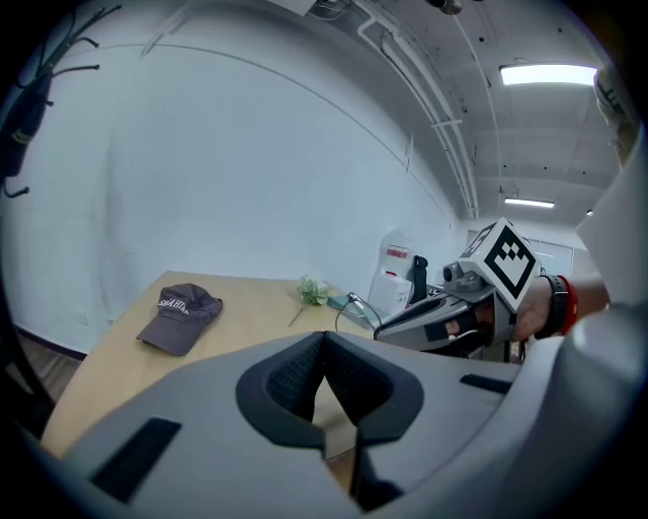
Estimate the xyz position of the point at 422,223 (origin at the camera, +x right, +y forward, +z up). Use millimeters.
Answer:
(1560, 2187, 543)

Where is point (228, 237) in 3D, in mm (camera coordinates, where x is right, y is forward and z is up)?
(-567, 806, 115)

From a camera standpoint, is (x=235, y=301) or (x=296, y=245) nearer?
(x=235, y=301)

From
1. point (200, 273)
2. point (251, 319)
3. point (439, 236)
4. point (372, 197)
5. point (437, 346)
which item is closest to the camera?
point (437, 346)

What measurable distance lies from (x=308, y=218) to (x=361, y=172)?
0.720m

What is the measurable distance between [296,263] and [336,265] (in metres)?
0.383

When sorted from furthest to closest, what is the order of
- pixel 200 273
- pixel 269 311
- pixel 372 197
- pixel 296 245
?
1. pixel 372 197
2. pixel 296 245
3. pixel 200 273
4. pixel 269 311

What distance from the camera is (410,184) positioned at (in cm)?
182.9

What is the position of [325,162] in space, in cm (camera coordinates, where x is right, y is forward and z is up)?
(0.1, 107.5, 73.3)

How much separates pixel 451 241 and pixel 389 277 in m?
3.314

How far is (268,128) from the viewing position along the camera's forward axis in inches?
31.10

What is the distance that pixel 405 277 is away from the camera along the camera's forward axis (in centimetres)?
218.3

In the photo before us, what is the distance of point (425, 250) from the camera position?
2.412m

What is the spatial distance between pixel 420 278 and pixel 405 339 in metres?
2.480

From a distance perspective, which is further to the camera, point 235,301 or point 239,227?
point 239,227

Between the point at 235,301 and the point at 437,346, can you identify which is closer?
the point at 437,346

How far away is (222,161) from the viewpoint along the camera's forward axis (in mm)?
697

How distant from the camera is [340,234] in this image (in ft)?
4.205

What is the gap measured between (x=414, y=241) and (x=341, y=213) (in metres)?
0.933

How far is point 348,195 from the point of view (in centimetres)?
125.8

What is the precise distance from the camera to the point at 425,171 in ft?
6.777

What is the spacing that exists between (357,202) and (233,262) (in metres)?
1.117

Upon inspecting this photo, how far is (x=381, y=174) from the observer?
1.459 m
